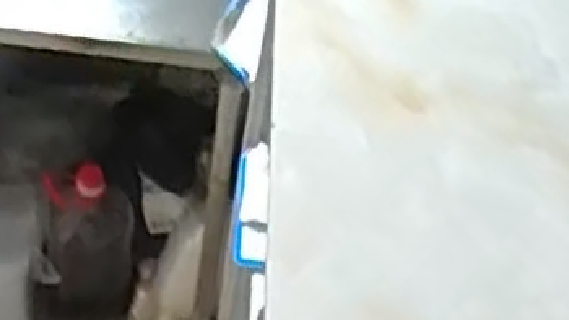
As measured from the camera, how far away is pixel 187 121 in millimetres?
1661

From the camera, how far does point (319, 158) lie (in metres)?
0.667

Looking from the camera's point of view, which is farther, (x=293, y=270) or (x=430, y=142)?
(x=430, y=142)

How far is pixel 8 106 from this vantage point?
1.452 meters

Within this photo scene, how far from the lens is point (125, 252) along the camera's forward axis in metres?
1.482

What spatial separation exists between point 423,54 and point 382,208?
15.7 centimetres

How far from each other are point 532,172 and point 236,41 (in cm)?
50.1

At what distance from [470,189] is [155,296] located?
922mm

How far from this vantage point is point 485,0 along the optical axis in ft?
2.671

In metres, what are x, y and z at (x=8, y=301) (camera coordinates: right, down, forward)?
(-0.389, 0.200, 1.463)

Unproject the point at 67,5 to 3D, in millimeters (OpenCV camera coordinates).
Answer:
(-240, -171, 1138)

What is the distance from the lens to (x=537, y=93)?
0.749 m

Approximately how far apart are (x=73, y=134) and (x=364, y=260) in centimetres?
102.8

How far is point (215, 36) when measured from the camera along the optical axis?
110.7 centimetres

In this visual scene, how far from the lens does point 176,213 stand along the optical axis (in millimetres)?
1525

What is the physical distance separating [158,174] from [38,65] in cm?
32.3

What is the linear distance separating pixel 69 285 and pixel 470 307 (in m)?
0.958

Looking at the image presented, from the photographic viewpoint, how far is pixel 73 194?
1457mm

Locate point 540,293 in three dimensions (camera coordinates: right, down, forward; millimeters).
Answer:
(146, 76, 618)
